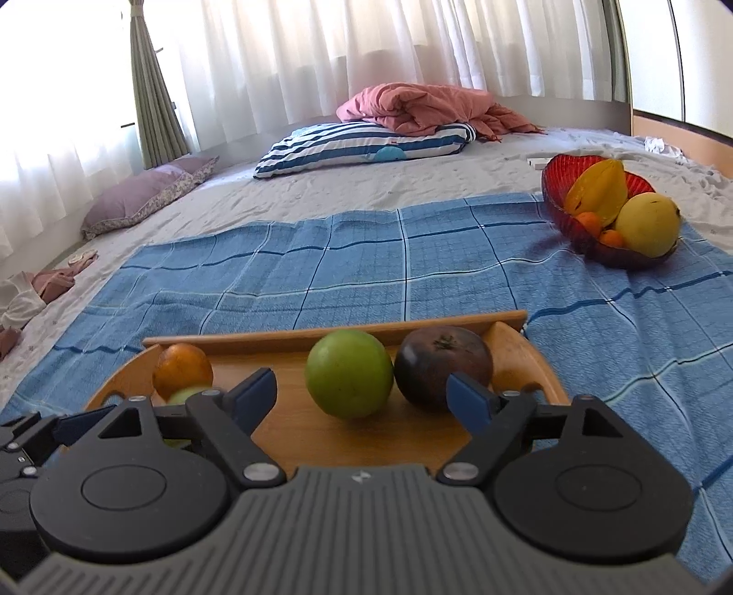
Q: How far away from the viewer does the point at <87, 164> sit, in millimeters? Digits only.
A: 973
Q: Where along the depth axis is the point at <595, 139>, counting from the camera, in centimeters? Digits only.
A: 95
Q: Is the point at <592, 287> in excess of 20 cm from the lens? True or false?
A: True.
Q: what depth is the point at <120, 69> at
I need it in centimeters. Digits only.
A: 114
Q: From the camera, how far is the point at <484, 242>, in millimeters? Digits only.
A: 410
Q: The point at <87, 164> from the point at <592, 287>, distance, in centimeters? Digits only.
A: 159
